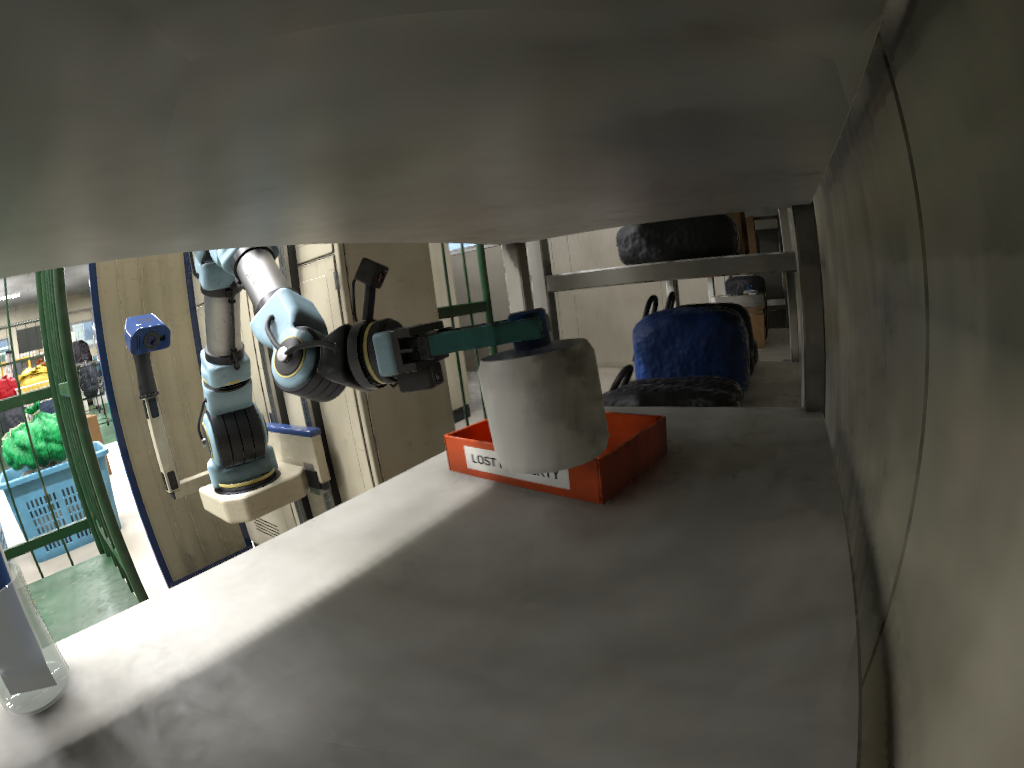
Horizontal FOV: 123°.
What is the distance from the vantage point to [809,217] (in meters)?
0.578

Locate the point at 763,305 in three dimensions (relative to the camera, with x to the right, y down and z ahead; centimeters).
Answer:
(150.8, -47.1, 256.6)

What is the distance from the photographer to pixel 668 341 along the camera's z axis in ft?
3.944

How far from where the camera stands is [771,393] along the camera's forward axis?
4.310ft

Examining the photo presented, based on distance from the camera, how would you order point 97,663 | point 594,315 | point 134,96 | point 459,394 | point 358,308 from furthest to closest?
point 594,315 > point 459,394 > point 358,308 > point 97,663 > point 134,96

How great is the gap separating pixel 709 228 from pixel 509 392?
919 millimetres

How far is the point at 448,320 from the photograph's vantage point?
3239 millimetres

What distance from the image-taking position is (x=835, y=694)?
0.176m

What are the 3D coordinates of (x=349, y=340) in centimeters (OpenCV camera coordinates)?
(-15.3, -4.1, 43.1)

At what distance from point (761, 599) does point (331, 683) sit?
291 millimetres

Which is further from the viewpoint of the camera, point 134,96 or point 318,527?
point 318,527

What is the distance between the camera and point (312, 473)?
0.890m

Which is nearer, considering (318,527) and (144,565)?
(318,527)

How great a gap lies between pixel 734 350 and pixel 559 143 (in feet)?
3.271

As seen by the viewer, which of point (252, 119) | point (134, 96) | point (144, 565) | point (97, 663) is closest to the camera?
point (134, 96)

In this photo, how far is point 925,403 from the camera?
200 millimetres

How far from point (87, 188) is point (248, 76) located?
0.131 meters

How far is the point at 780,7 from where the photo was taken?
0.374 feet

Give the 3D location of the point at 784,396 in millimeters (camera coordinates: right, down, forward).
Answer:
(809, 37, 1260)

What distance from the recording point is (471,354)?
18.433ft

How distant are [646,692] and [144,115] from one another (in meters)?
0.365

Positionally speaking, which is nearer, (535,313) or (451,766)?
(451,766)

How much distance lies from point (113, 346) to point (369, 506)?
103.1cm
